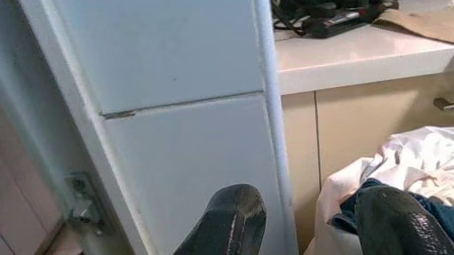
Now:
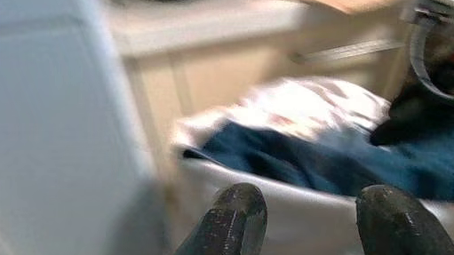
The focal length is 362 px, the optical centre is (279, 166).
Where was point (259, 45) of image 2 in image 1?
[403, 89]
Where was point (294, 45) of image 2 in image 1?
[440, 89]
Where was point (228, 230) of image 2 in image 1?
on the gripper
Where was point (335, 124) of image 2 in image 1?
out of view
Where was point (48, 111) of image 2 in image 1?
[223, 169]
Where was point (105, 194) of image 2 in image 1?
hidden
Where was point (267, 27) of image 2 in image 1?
[415, 70]
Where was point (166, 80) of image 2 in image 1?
[306, 118]
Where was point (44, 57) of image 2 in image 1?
[230, 124]
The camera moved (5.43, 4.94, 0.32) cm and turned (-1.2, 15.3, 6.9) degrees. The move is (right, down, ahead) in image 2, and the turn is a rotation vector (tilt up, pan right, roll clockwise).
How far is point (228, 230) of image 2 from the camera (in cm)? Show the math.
In image 1: it moves with the camera, so can't triangulate
Depth ≈ 7.1 cm
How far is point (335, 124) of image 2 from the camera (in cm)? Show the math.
In image 1: out of view, so can't triangulate
Depth ≈ 51.7 cm
